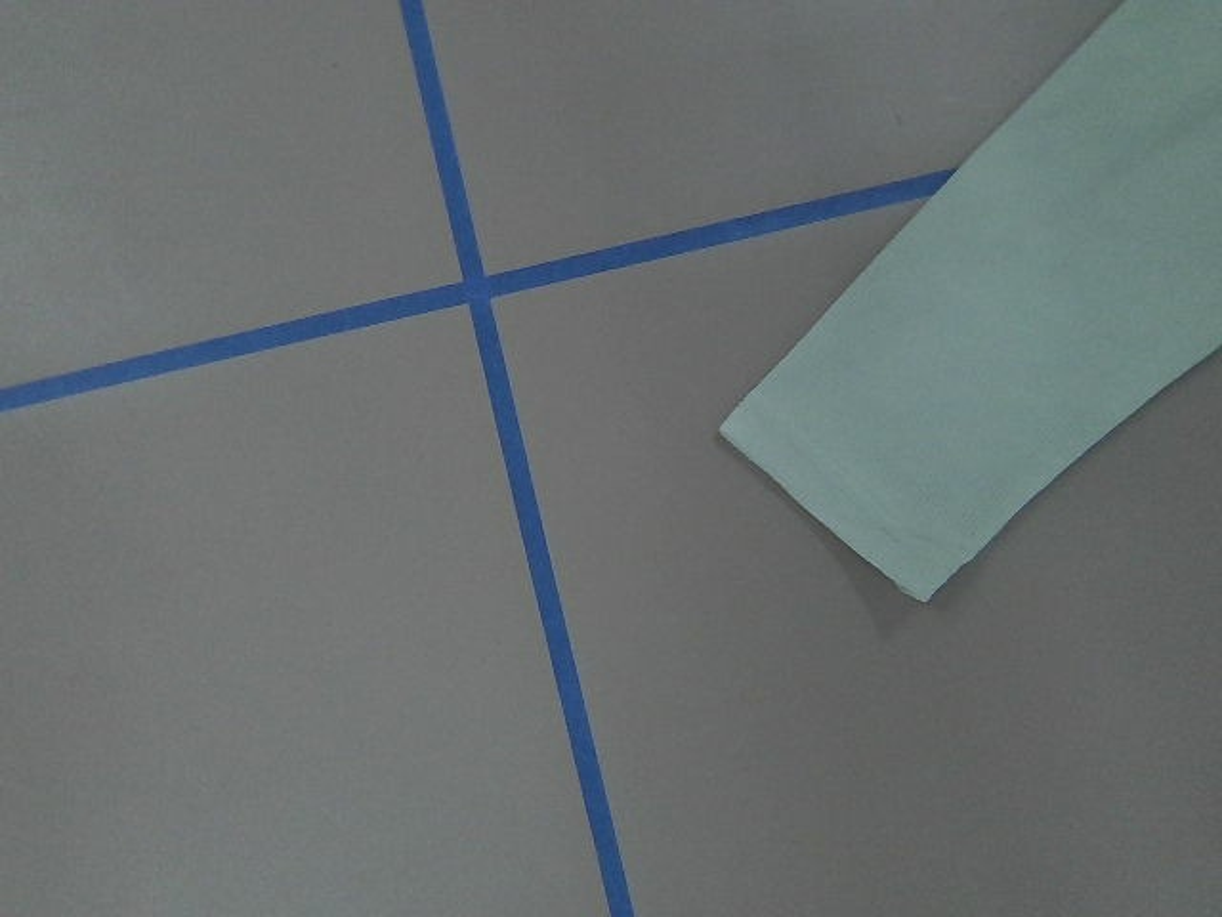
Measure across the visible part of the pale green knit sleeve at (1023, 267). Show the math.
Physical size ≈ 13.3 cm
Edges: (941, 189), (1154, 392)
Size in pixels = √((1154 − 941)² + (392 − 189)²) = 294 px
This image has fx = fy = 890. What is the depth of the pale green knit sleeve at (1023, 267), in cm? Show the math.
Distance from the camera = focal length × physical size / size in pixels = 890 × 13.3 / 294 = 40.3 cm
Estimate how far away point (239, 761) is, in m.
0.39
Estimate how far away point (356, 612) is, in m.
0.39
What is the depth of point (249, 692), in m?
0.39
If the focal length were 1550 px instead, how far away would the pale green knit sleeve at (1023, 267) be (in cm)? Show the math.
Distance from the camera = focal length × physical size / size in pixels = 1550 × 13.3 / 294 = 70.1 cm
